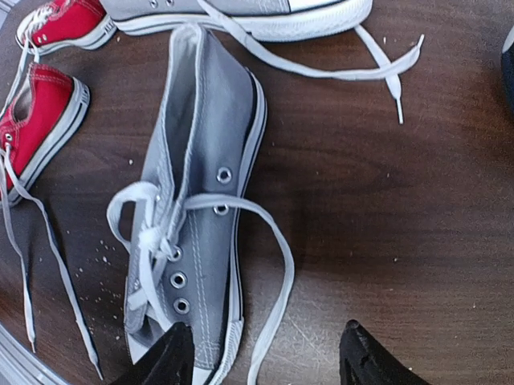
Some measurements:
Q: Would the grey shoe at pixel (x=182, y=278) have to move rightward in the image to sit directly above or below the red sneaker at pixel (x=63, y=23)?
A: no
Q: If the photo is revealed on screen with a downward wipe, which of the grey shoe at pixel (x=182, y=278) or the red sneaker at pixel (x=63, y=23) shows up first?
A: the red sneaker
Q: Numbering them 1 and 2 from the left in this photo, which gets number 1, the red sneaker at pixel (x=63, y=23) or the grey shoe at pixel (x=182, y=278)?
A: the red sneaker
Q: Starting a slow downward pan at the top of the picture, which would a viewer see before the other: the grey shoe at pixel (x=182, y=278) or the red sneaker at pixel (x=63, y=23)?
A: the red sneaker
